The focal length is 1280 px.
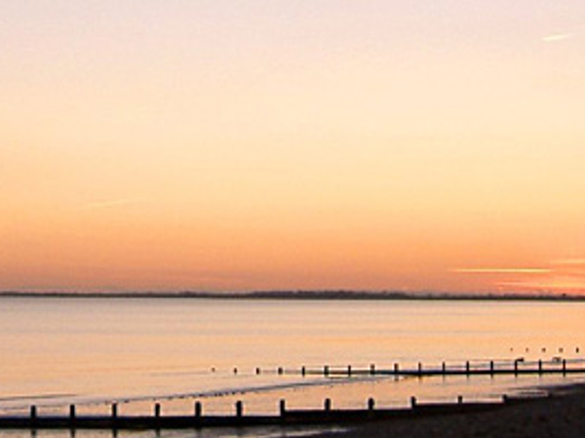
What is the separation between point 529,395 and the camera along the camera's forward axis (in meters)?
71.0

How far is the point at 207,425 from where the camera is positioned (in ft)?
190

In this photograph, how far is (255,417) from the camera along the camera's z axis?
2336 inches

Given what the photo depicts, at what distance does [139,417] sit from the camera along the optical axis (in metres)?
59.4

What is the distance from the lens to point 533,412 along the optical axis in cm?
4824

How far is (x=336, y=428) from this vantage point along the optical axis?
186ft

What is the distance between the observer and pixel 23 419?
5832 centimetres
